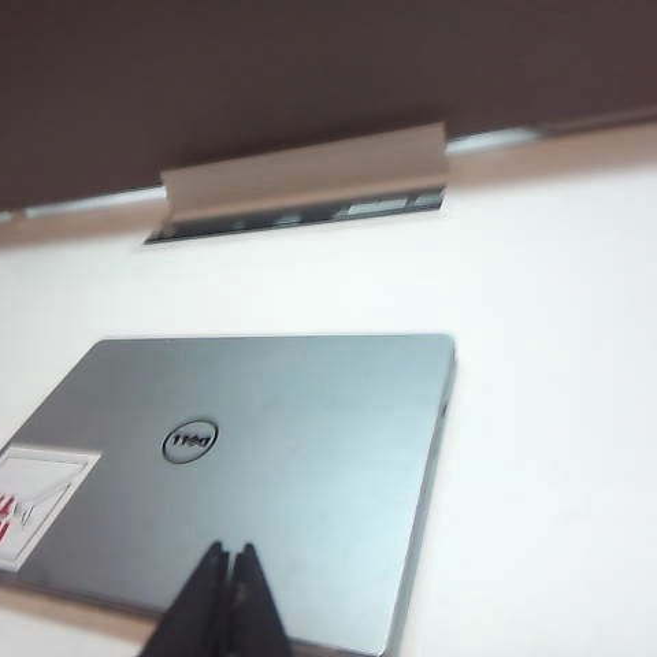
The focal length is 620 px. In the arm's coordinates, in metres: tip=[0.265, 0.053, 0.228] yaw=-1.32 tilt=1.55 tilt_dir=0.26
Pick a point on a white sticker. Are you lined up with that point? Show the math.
White sticker: pixel (3, 516)
Where the gripper would land if lowered straight down: below the image
Gap right in the image ≈ -0.246 m
Gap up in the image ≈ 0.215 m
Image right, in the arm's axes = (cos(yaw), sin(yaw)) = (cos(-1.32), sin(-1.32)) = (0.248, -0.969)
Image up, in the arm's axes = (-sin(yaw), cos(yaw)) = (0.969, 0.248)
Move = gap right × image right + gap up × image up = -0.246 × (0.248, -0.969) + 0.215 × (0.969, 0.248) = (0.147, 0.292) m
Target = tip + move = (0.265, 0.053) + (0.147, 0.292) = (0.412, 0.345) m
Length of the move = √(0.147² + 0.292²) = 0.327 m
Lined up (within 0.02 m)? 0.327 ≥ 0.02, so no
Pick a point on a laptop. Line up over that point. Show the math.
Laptop: pixel (289, 445)
Where the gripper would land if lowered straight down: below the image
Gap right in the image ≈ -0.049 m
Gap up in the image ≈ 0.226 m
Image right, in the arm's axes = (cos(yaw), sin(yaw)) = (cos(-1.32), sin(-1.32)) = (0.248, -0.969)
Image up, in the arm's axes = (-sin(yaw), cos(yaw)) = (0.969, 0.248)
Move = gap right × image right + gap up × image up = -0.049 × (0.248, -0.969) + 0.226 × (0.969, 0.248) = (0.207, 0.104) m
Target = tip + move = (0.265, 0.053) + (0.207, 0.104) = (0.472, 0.157) m
Length of the move = √(0.207² + 0.104²) = 0.232 m
Already lined up (within 0.02 m)? 0.232 ≥ 0.02, so no
